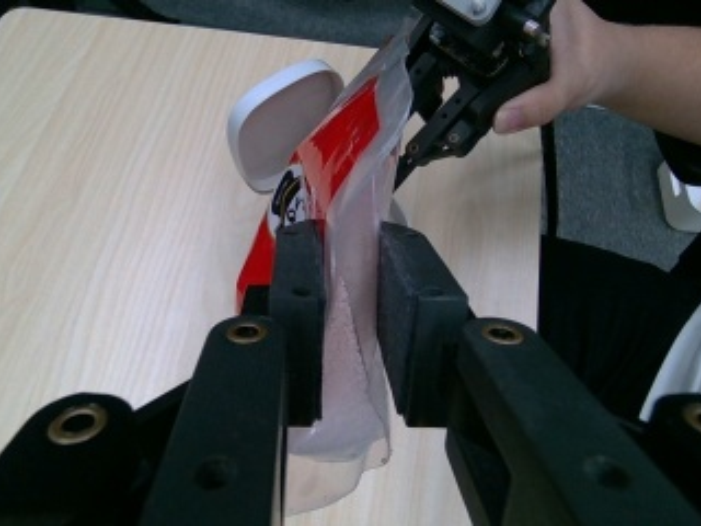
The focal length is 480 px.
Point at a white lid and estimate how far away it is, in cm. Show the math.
Pixel: (281, 110)
Edges: (239, 168), (316, 59)
Apparent span = √((316 - 239)² + (168 - 59)²) = 133 px
Actual span ≈ 7.3 cm
Depth = focal length · actual span / apparent span = 480 · 7.3 / 133 = 26.3 cm
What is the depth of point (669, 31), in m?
0.28
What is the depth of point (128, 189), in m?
0.44
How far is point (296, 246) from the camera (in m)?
0.10
